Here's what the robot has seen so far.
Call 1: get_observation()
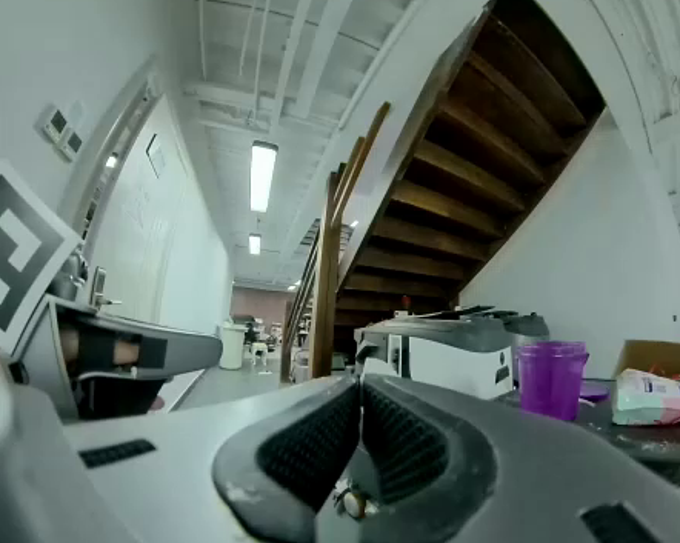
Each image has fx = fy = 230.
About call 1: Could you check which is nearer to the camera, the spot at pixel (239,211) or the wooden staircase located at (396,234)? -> the wooden staircase located at (396,234)
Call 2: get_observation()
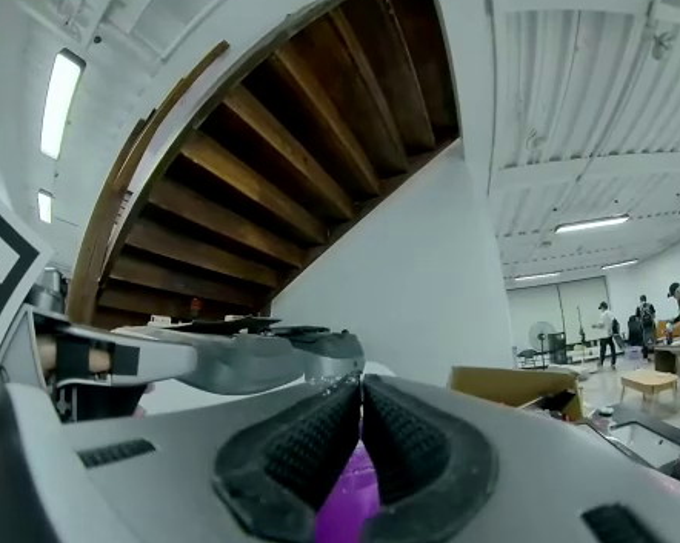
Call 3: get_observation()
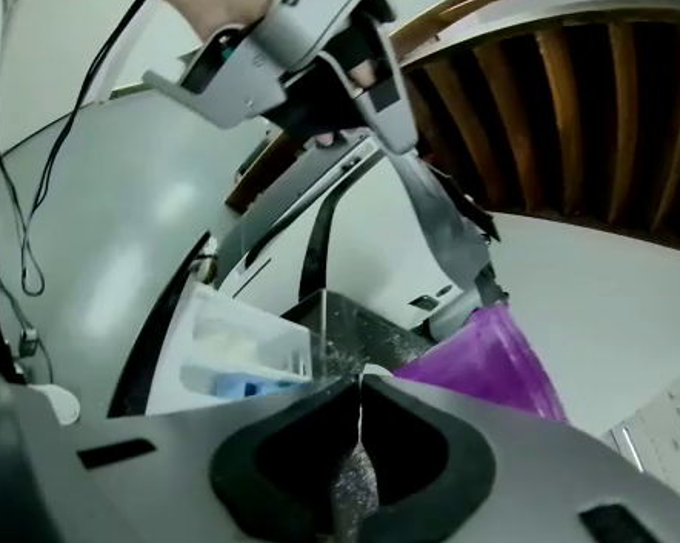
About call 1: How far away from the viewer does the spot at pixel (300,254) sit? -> 4.45 metres
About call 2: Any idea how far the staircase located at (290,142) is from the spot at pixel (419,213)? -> 0.98 metres
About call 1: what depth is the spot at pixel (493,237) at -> 1.72 metres
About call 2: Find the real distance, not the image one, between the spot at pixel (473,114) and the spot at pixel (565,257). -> 4.04 metres
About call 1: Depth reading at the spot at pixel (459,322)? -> 0.81 metres
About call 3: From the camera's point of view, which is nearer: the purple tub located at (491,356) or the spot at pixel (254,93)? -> the spot at pixel (254,93)
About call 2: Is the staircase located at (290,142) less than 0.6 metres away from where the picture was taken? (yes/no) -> no
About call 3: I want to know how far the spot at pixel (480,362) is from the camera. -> 0.17 metres
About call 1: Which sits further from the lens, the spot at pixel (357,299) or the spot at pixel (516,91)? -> the spot at pixel (357,299)
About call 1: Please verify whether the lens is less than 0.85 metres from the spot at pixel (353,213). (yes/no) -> no
